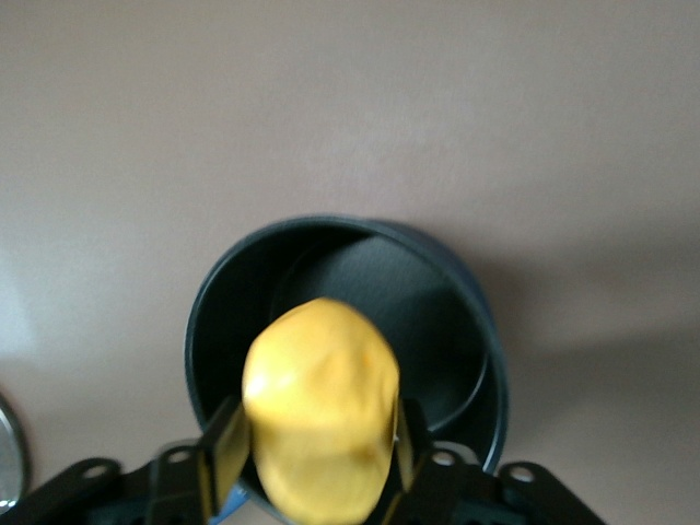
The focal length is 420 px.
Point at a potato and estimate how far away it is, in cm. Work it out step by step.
Position in the image: (322, 407)
Edge pixels: (245, 411), (398, 411)
Size in pixels = 398 - 245 = 153 px
Physical size: about 5.3 cm
Distance from the camera = focal length * physical size / size in pixels = 420 * 5.3 / 153 = 14.5 cm
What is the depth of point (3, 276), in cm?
40.2
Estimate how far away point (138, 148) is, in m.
0.332
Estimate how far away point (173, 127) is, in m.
0.319
